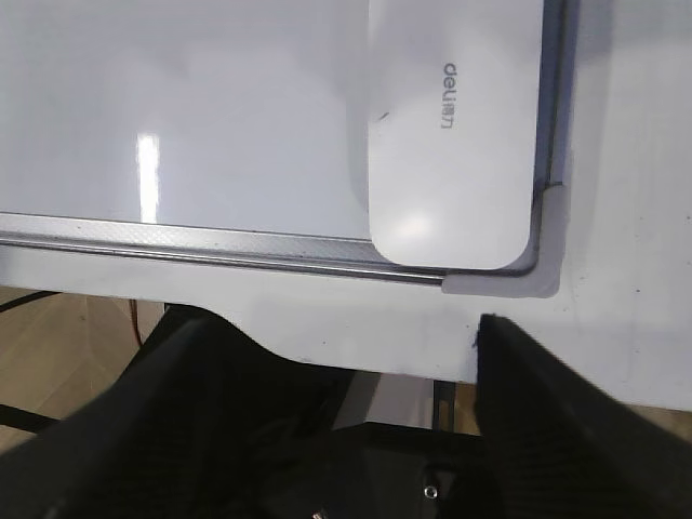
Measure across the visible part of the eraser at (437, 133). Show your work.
Real span ≈ 6.0 cm
Endpoints: (368, 133), (535, 134)
Span in the image = √((535 - 368)² + (134 - 133)²) = 167 px
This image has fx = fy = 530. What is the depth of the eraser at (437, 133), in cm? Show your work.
Depth = focal length × real span / span in the image = 530 × 6.0 / 167 = 19.0 cm
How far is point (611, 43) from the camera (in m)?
0.22
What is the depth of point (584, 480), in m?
0.07
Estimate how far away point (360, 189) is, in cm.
24.2
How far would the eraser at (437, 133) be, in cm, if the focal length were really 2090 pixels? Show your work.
Depth = focal length × real span / span in the image = 2090 × 6.0 / 167 = 75.1 cm
